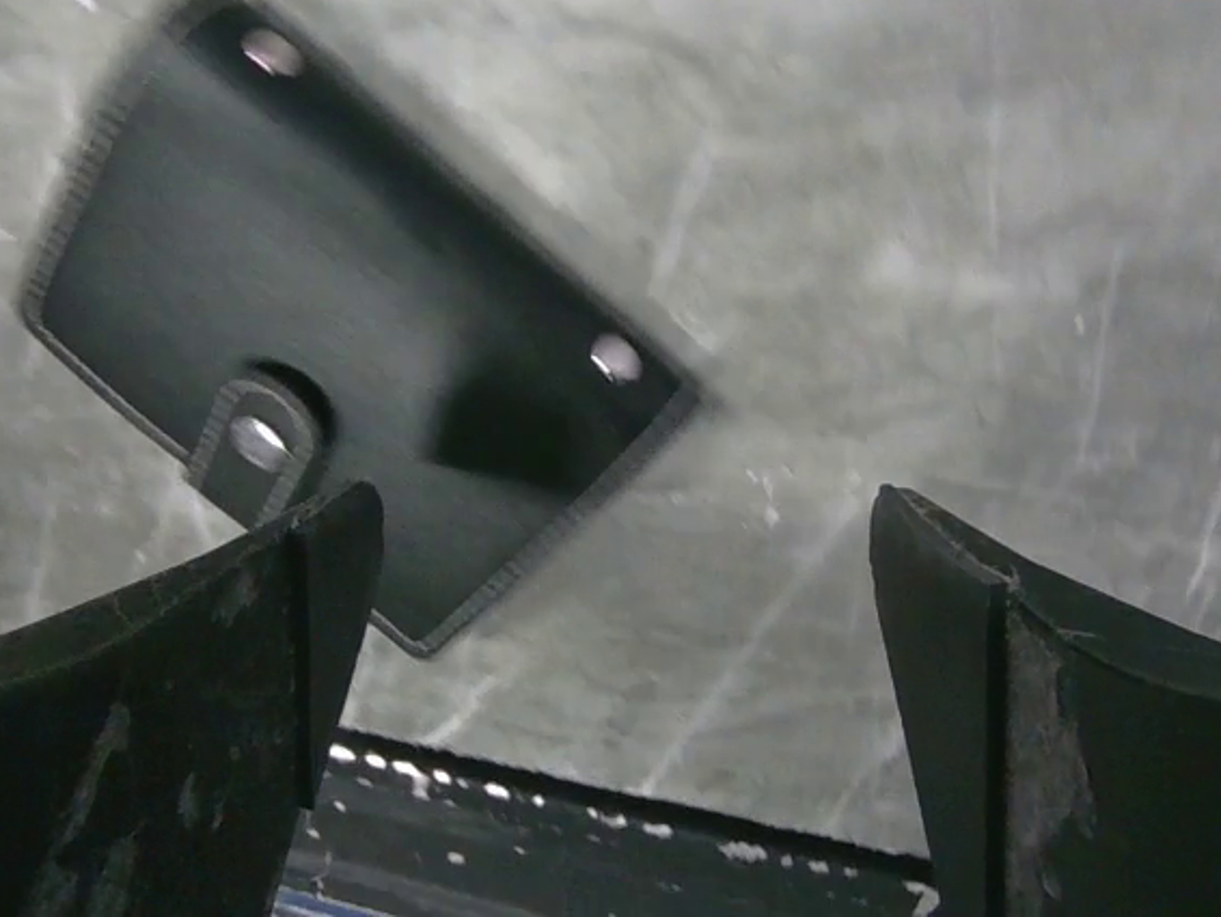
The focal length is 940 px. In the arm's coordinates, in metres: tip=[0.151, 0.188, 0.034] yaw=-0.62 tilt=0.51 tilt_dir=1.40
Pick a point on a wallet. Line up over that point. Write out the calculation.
Wallet: at (290, 292)
Going straight down, the gripper lands at: (663, 442)
Error right in the image ≈ -0.070 m
Error up in the image ≈ 0.025 m
Image right, in the arm's axes = (cos(yaw), sin(yaw)) = (cos(-0.62), sin(-0.62)) = (0.814, -0.581)
Image up, in the arm's axes = (-sin(yaw), cos(yaw)) = (0.581, 0.814)
Move = error right × image right + error up × image up = -0.070 × (0.814, -0.581) + 0.025 × (0.581, 0.814) = (-0.042, 0.061) m
Goal = tip + move = (0.151, 0.188) + (-0.042, 0.061) = (0.109, 0.249) m
Length of the move = √((-0.042)² + 0.061²) = 0.074 m
Lined up to begin with (within 0.02 m)? 0.074 ≥ 0.02, so no
